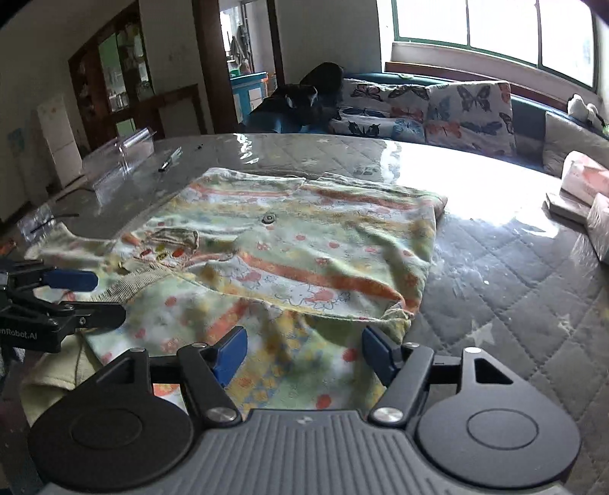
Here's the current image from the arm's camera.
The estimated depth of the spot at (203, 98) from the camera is 2.30 meters.
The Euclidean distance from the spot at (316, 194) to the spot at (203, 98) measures 2.70 meters.
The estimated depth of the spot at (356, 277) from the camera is 0.21 meters.
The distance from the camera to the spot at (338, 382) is 0.14 meters.
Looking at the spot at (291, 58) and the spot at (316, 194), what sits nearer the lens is the spot at (316, 194).
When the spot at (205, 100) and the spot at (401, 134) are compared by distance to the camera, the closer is the spot at (401, 134).
